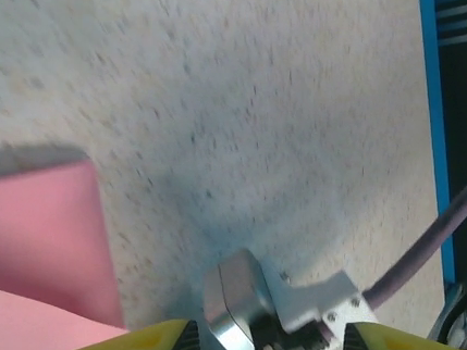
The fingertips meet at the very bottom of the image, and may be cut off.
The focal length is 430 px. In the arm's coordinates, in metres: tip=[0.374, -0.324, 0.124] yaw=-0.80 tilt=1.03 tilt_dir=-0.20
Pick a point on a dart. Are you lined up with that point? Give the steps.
Dart: pixel (15, 240)
Going straight down, the gripper lands at: (36, 279)
Error right in the image ≈ -0.009 m
Error up in the image ≈ 0.015 m
Image right, in the arm's axes = (cos(yaw), sin(yaw)) = (cos(-0.80), sin(-0.80)) = (0.697, -0.717)
Image up, in the arm's axes = (-sin(yaw), cos(yaw)) = (0.717, 0.697)
Move = error right × image right + error up × image up = -0.009 × (0.697, -0.717) + 0.015 × (0.717, 0.697) = (0.004, 0.017) m
New position = tip + move = (0.374, -0.324) + (0.004, 0.017) = (0.378, -0.307) m
Length of the move = √(0.004² + 0.017²) = 0.017 m
Lined up (within 0.02 m)? 0.017 < 0.02, so yes
